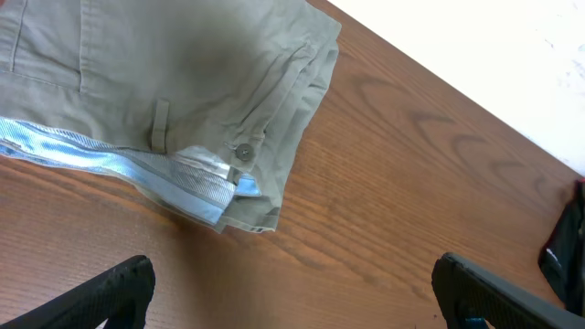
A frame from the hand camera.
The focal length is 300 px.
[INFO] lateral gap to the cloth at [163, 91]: 4.7 inches left
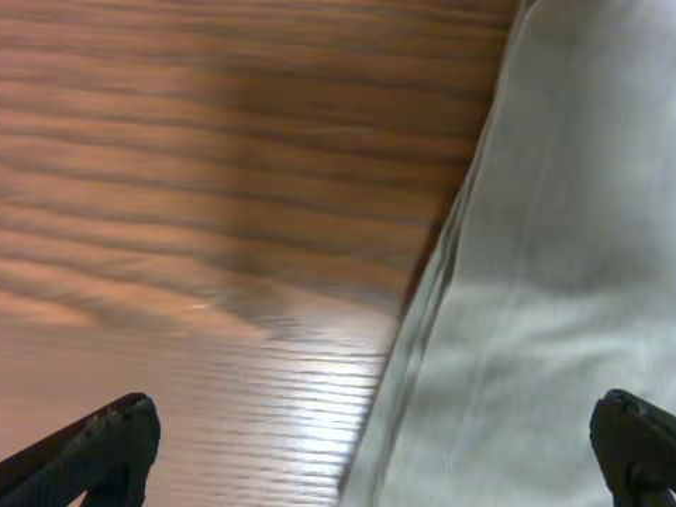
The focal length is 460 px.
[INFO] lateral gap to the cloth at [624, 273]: 3.1 inches right
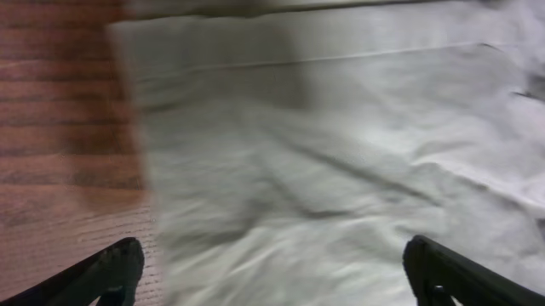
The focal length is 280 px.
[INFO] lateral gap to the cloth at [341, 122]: 1.6 inches right
